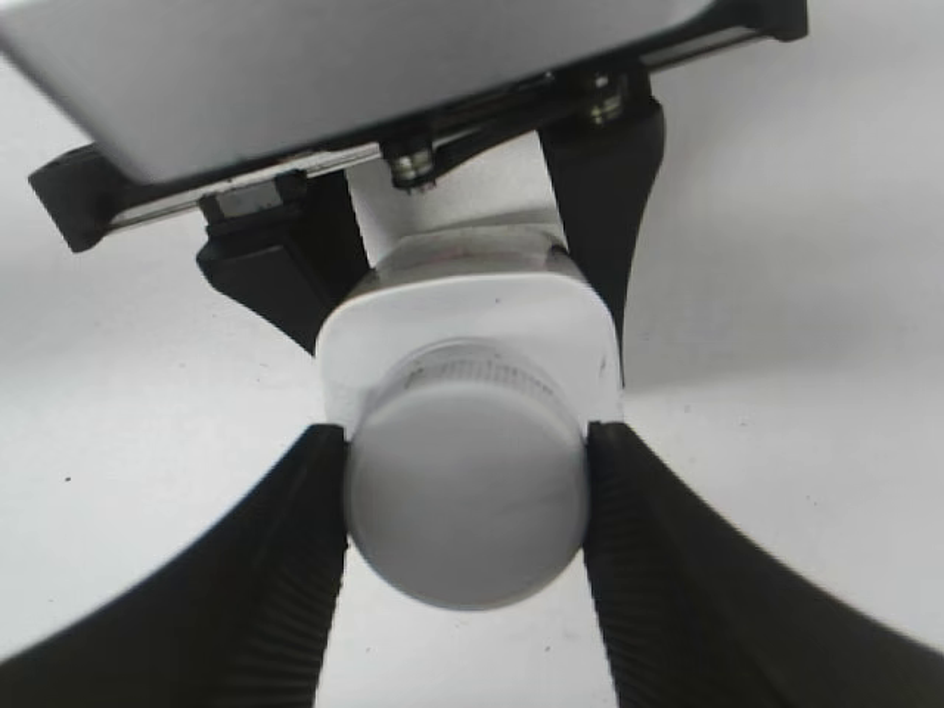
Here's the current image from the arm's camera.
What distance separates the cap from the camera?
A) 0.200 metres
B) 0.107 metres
B
